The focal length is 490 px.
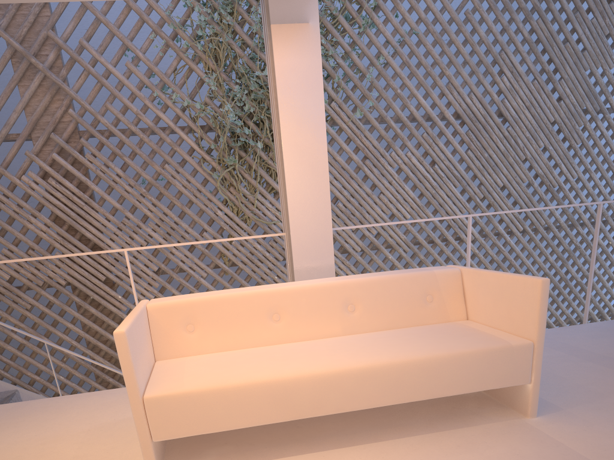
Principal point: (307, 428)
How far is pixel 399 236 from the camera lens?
3.44 m

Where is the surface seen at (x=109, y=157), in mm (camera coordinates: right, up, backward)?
(-1132, 1554, -2826)

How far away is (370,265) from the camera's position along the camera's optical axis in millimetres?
3508

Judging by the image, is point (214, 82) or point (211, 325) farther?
point (214, 82)

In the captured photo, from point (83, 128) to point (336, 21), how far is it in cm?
220

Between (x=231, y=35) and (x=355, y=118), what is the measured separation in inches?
33.1

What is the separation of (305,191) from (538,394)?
3.32ft

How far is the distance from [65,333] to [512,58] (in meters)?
3.41

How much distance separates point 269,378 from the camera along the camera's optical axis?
1.11 metres

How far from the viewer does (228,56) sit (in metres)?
2.80

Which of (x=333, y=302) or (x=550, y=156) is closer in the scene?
(x=333, y=302)

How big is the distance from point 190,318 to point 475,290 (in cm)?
82

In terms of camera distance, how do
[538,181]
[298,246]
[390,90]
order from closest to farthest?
[298,246], [390,90], [538,181]

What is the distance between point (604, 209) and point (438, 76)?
173 cm

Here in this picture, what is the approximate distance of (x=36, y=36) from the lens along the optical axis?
2.57 meters

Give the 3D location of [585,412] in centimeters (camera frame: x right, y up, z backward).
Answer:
(72, 4, -128)

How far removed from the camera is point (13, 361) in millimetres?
3041

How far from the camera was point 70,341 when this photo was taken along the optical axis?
3.04m

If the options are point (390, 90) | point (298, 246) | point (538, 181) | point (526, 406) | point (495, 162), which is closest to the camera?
point (526, 406)

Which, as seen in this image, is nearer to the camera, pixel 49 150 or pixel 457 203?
pixel 49 150

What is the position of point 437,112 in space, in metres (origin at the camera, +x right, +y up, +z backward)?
(1.16, 2.81, -4.39)

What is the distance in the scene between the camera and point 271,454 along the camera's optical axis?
121 cm

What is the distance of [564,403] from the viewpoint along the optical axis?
4.41ft
